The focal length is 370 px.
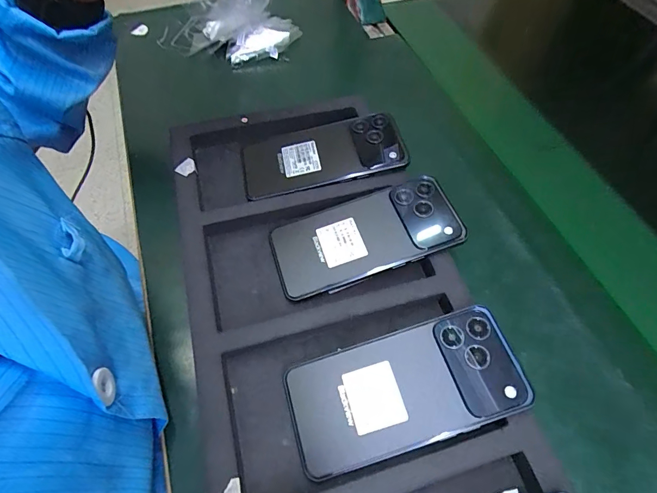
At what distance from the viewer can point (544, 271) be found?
1.120 ft

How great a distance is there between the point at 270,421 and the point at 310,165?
0.232 metres

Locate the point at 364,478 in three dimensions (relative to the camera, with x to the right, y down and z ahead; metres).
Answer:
(0.023, 0.146, 0.232)

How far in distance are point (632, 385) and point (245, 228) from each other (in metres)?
0.346

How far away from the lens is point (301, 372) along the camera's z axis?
10.67 inches

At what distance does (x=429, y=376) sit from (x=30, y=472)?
22.4 centimetres

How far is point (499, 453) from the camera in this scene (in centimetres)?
24.0

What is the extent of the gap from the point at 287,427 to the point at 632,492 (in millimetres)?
243

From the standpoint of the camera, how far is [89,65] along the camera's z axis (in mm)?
318

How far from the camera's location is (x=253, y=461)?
25.0cm

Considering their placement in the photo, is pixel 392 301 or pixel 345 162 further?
pixel 345 162

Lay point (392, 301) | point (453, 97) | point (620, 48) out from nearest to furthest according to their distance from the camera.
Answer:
point (392, 301), point (453, 97), point (620, 48)

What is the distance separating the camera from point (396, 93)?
0.500m

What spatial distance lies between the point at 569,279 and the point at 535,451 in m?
0.166

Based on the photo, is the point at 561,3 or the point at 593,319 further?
the point at 561,3

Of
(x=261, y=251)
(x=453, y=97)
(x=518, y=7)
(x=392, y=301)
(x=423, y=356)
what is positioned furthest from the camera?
(x=518, y=7)

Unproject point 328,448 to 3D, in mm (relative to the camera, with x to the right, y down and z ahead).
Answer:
(0, 136, 248)

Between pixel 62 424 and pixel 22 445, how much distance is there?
0.017 m

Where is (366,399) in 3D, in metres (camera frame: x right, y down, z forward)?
(0.026, 0.107, 0.257)

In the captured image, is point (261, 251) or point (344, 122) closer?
point (261, 251)

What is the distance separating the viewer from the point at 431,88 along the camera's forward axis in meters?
0.500

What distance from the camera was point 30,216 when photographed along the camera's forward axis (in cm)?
20.9

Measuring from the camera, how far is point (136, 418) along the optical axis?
0.220 m
